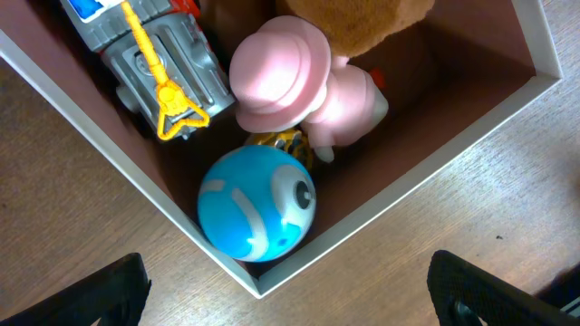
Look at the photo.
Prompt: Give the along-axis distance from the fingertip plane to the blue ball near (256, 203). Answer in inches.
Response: Around 1.6 in forward.

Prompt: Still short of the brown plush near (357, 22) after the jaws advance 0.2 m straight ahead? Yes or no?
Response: No

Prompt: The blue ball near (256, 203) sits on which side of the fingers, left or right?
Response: Left!

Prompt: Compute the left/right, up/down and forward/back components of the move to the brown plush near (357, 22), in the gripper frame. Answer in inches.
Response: Shift 1.3 in to the right, 2.8 in up and 3.7 in forward.

